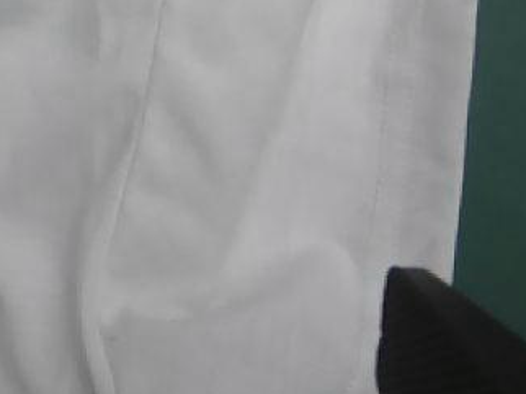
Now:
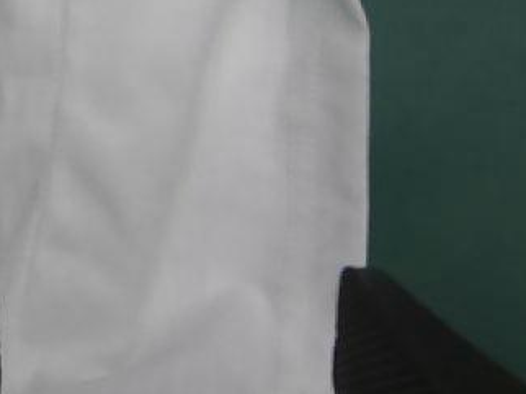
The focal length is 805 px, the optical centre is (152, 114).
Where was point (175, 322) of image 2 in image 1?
[259, 271]
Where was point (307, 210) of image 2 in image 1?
[402, 167]
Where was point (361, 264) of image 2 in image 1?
[454, 225]
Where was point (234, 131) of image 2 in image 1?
[332, 84]
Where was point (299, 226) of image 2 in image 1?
[392, 183]
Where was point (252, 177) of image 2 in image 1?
[347, 131]
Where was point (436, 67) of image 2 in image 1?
out of view
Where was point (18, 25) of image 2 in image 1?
out of view
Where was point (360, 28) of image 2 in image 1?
out of view
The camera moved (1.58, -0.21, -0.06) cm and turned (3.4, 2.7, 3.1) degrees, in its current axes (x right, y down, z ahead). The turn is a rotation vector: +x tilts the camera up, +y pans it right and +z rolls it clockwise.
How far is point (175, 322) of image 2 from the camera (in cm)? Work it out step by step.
Same point in image 1: (259, 271)
Lens distortion: small
Corrected for the turn = (259, 271) rotated by (-3.4, -2.7, -3.1) degrees = (231, 315)
Shift in x = 231 - 175 = 56 px
Pixels from centre = 231 - 152 = 79 px
Depth = (focal length * move right - pixels from centre * move ahead) / shift = (805 * 1.58 - 79 * (-0.06)) / 56 = (1271.9 - (-4.74)) / 56 = 1276.64 / 56 = 22.8 cm
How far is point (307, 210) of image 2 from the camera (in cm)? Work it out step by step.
Same point in image 1: (402, 167)
Lens distortion: small
Corrected for the turn = (402, 167) rotated by (-3.4, -2.7, -3.1) degrees = (366, 202)
Shift in x = 366 - 307 = 59 px
Pixels from centre = 366 - 152 = 214 px
Depth = (focal length * move right - pixels from centre * move ahead) / shift = (805 * 1.58 - 214 * (-0.06)) / 59 = (1271.9 - (-12.84)) / 59 = 1284.74 / 59 = 21.8 cm
